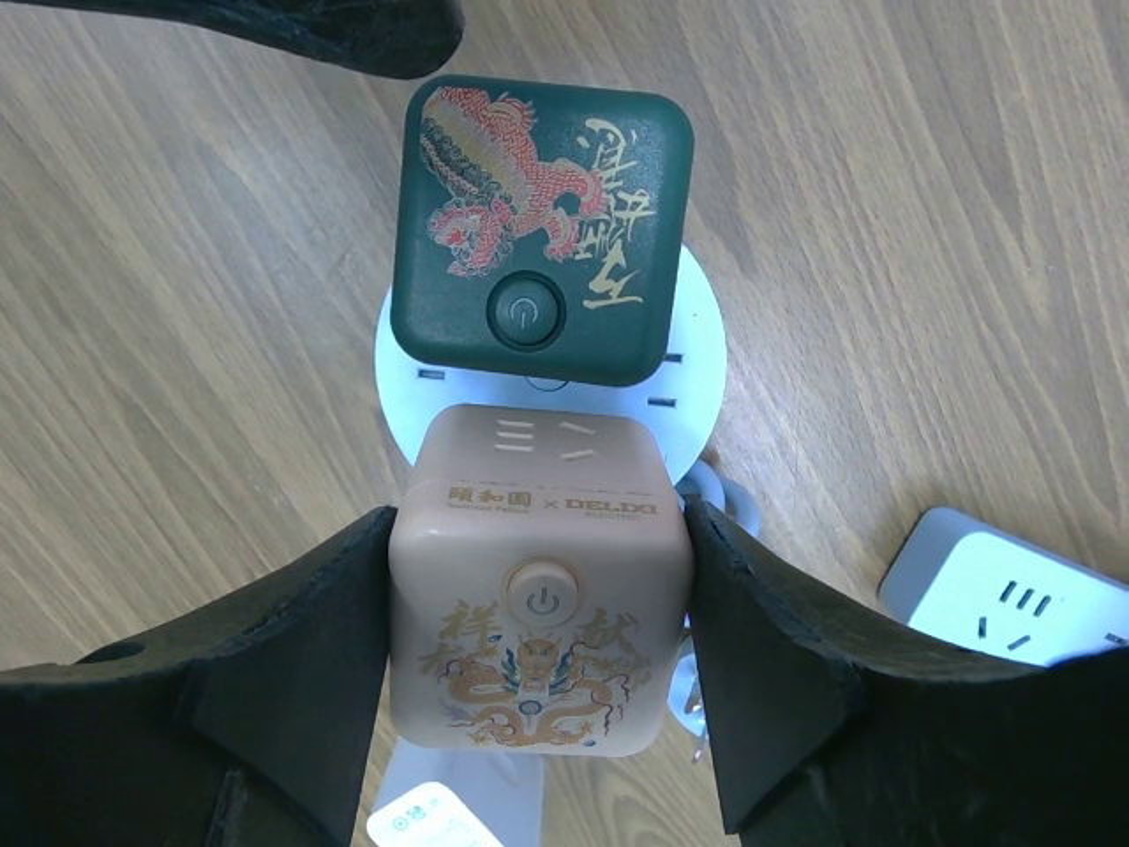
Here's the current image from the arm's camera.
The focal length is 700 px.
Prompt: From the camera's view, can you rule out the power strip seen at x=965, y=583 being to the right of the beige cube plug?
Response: no

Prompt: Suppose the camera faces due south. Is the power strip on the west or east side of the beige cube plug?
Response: west

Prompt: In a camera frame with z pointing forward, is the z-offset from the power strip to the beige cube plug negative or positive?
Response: negative

